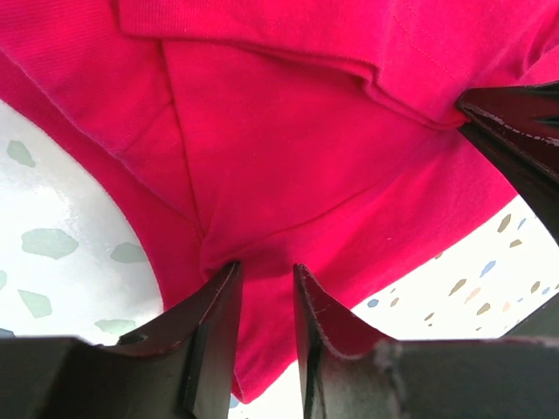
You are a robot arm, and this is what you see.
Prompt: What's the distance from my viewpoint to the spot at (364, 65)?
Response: 10.3 cm

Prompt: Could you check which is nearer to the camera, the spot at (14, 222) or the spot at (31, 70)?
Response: the spot at (31, 70)

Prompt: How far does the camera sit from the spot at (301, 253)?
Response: 15.2 cm

